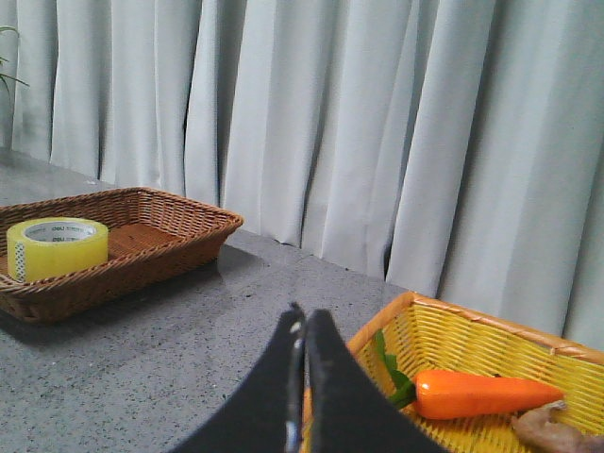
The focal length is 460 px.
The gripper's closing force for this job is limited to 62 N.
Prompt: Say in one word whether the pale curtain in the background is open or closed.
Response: Closed

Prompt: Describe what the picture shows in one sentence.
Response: A brown container holding a yellowish roll of tape and an orange-yellow container holding a carrot and other items sit on a grey speckled surface in front of a pale curtain.

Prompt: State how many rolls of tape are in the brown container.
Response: There is one roll of tape in the brown container.

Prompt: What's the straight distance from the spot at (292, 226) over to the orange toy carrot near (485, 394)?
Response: 445 millimeters.

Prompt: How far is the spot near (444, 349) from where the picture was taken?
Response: 490 millimeters.

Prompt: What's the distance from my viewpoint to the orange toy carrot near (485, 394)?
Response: 405 millimeters.

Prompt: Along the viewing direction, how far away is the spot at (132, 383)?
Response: 420 millimeters.

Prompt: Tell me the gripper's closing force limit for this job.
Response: The closing force limit is 62 N.

